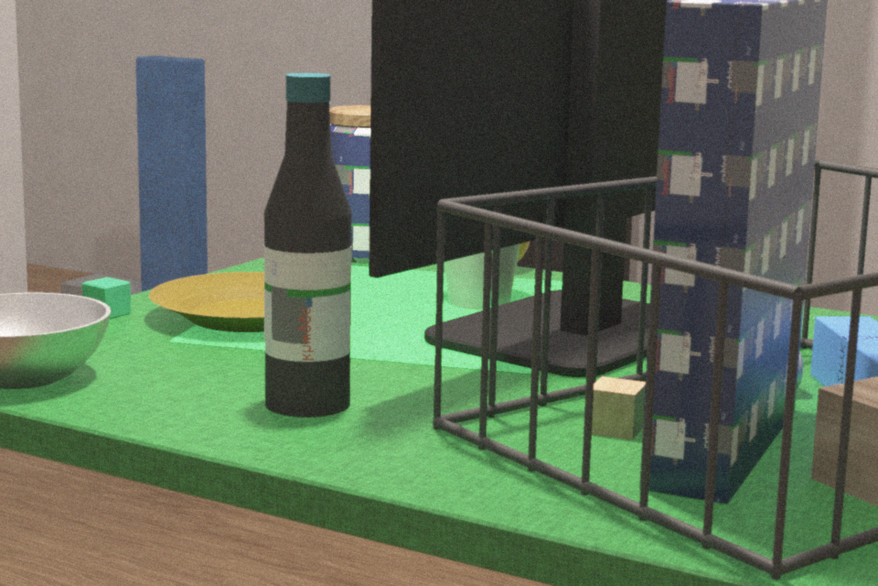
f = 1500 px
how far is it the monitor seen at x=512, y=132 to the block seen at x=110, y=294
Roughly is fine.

roughly 38 centimeters

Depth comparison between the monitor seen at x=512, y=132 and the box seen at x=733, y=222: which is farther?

the monitor

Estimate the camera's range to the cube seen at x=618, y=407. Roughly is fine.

roughly 100 centimeters

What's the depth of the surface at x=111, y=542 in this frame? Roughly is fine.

roughly 270 centimeters

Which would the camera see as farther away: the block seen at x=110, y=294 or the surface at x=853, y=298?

the block seen at x=110, y=294

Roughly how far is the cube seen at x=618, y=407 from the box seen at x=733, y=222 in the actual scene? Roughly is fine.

roughly 19 centimeters

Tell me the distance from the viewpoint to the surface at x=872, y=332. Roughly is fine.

roughly 110 centimeters

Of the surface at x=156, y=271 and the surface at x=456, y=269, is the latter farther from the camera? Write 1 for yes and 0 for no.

0

